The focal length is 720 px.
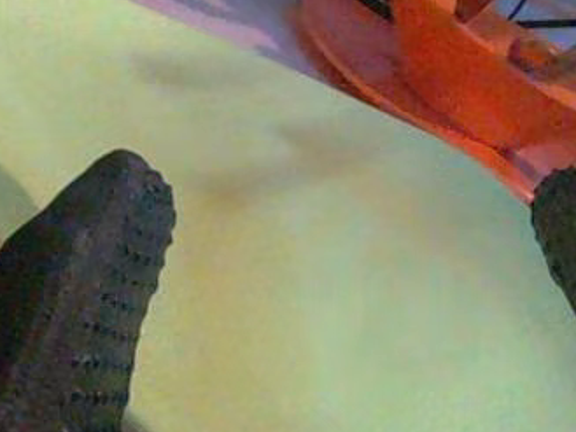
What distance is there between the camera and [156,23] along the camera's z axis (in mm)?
243

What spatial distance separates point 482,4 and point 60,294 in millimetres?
285

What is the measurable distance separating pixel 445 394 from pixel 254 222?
64mm

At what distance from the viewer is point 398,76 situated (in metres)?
0.416

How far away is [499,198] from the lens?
0.292 metres

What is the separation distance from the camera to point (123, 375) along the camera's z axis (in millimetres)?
82

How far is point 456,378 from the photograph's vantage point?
181mm

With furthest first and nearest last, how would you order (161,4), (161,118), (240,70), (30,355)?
(161,4), (240,70), (161,118), (30,355)

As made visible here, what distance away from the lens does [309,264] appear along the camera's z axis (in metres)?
0.190

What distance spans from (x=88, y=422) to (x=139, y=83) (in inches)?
6.20

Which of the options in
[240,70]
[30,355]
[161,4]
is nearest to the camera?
[30,355]

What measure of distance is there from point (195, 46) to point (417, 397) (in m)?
0.148

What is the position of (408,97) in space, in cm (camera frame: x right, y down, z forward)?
(6.9, -6.7, 39.4)

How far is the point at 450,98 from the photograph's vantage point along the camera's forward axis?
0.385m

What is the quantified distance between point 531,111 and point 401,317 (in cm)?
21.1

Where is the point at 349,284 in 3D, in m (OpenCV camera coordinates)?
(0.017, 0.018, 0.192)

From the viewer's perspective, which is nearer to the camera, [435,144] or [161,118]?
[161,118]

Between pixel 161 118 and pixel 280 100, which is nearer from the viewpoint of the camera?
pixel 161 118

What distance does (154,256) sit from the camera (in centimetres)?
9.8

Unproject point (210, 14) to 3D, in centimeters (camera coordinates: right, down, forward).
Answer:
(-4.0, -10.4, 35.9)

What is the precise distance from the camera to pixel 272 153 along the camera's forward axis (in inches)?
9.00

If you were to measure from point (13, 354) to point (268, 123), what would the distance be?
0.611 ft
